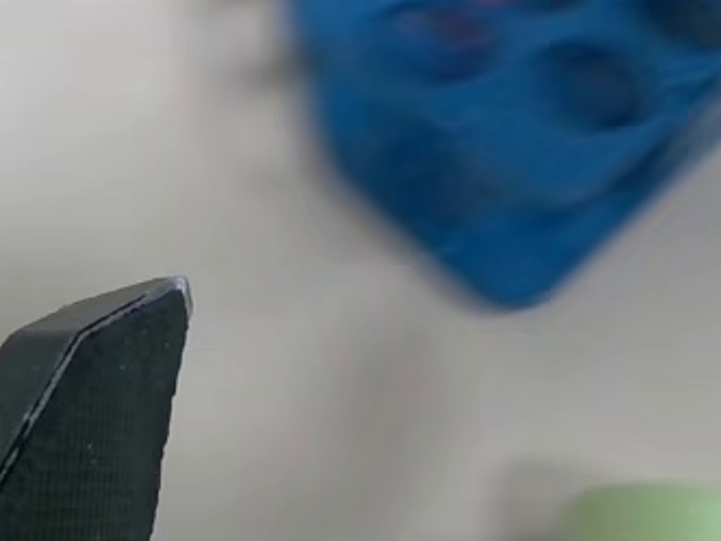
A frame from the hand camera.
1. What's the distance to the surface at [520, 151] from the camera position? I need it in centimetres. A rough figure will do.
Approximately 17 centimetres.
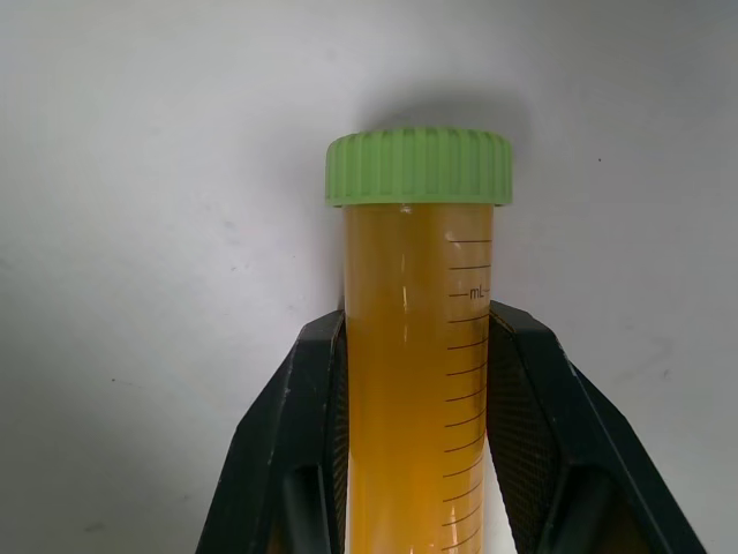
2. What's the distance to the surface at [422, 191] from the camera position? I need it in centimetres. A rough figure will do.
Approximately 7 centimetres.
